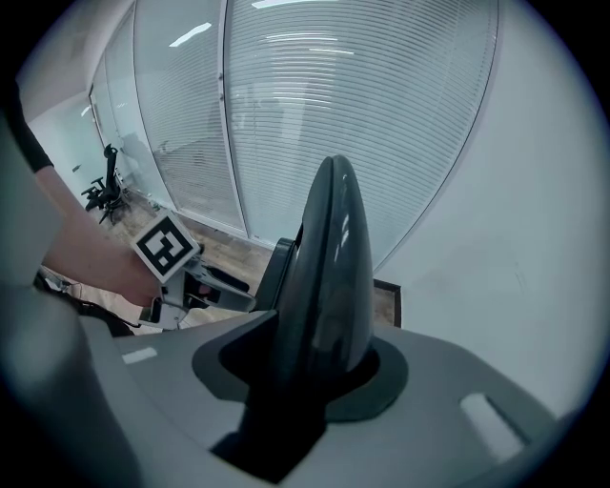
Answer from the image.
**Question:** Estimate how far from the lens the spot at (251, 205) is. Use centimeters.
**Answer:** 97.8

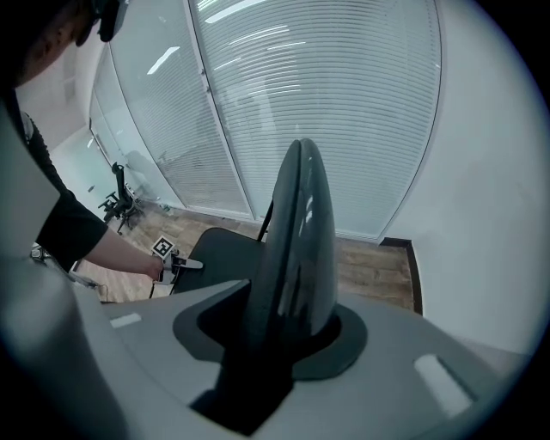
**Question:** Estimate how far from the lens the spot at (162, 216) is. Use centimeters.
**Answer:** 162.6

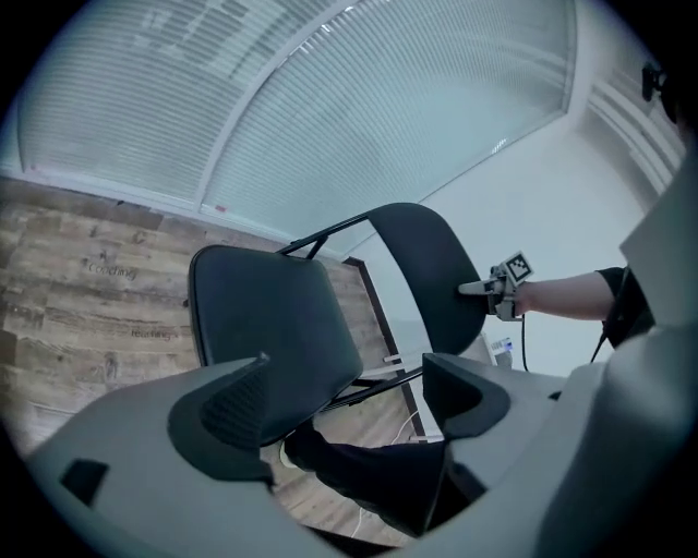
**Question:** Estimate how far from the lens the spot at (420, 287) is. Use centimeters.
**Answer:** 36.8

